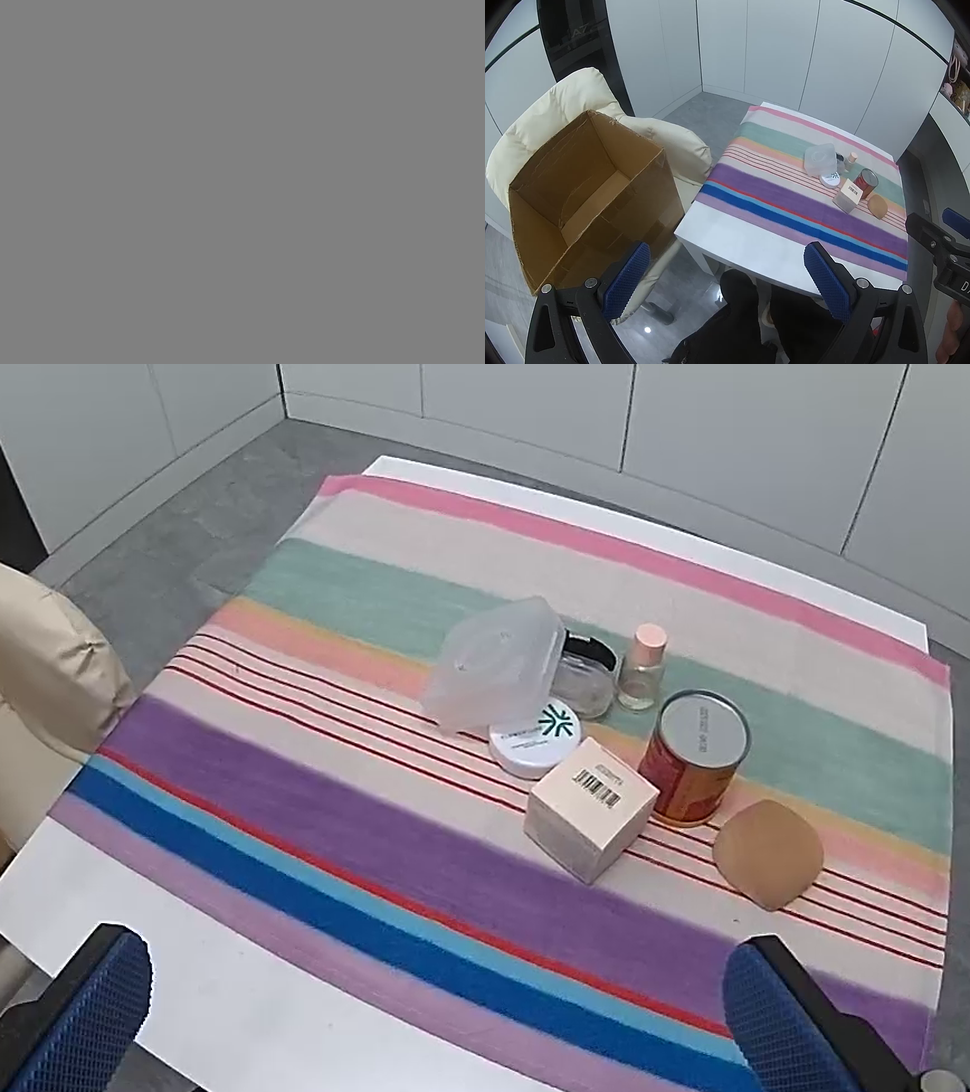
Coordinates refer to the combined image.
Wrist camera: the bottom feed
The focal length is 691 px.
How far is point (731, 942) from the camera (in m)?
0.340
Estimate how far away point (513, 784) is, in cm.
40.9
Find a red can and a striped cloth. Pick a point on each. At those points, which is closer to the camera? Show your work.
Red can: pixel (699, 758), depth ≈ 34.5 cm
Striped cloth: pixel (318, 806), depth ≈ 40.3 cm
Compare the depths: 34.5 < 40.3
Closer: red can
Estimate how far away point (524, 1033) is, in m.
0.318
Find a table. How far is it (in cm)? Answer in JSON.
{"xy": [251, 1018], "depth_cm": 32.7}
